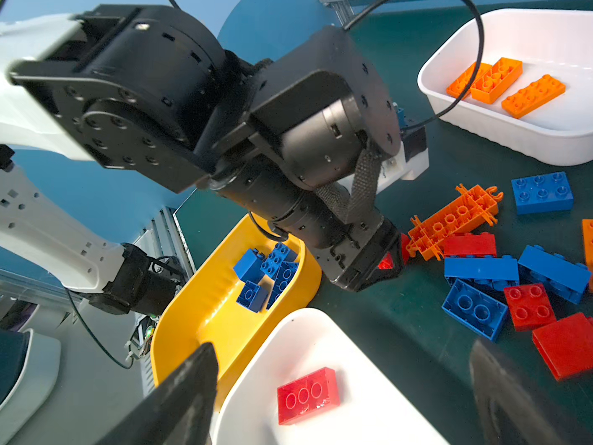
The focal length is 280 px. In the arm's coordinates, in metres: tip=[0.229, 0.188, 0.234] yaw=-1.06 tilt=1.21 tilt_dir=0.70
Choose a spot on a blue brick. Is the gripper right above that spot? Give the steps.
Blue brick: pixel (543, 194)
Where the gripper would land: (450, 408)
Error right in the image: about 0.137 m
Error up in the image: about 0.161 m
Image right, in the arm's axes = (cos(yaw), sin(yaw)) = (cos(-1.06), sin(-1.06)) = (0.489, -0.872)
Image up, in the arm's axes = (-sin(yaw), cos(yaw)) = (0.872, 0.489)
Move = error right * image right + error up * image up = 0.137 * (0.489, -0.872) + 0.161 * (0.872, 0.489) = (0.207, -0.041) m
New position = tip + move = (0.229, 0.188) + (0.207, -0.041) = (0.436, 0.147) m
Length of the move = sqrt(0.207^2 + (-0.041)^2) = 0.211 m
Lined up (within 0.02 m)? 0.211 >= 0.02, so no
